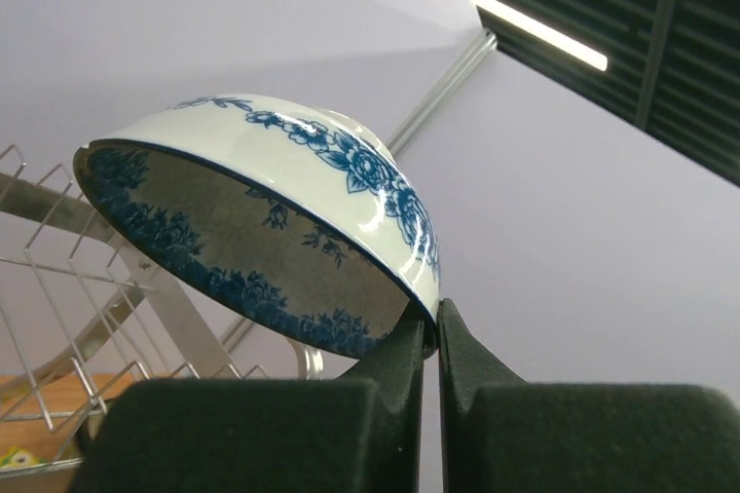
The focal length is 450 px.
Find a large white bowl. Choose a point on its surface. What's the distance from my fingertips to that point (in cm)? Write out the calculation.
Where the fingertips would meet: at (432, 306), depth ≈ 14.9 cm
Large white bowl: at (252, 235), depth ≈ 18.6 cm
Ahead = object depth - fingertip depth = 18.6 - 14.9 = 3.7 cm
Right of the fingertips ≈ -7.6 cm
Down from the fingertips ≈ -2.5 cm
Straight-line distance = √(ahead² + right² + down²) = √(3.7² + (-7.6)² + (-2.5)²) = 8.8 cm
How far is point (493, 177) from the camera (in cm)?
85.2
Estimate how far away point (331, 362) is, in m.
0.861
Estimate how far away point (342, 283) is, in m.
0.190
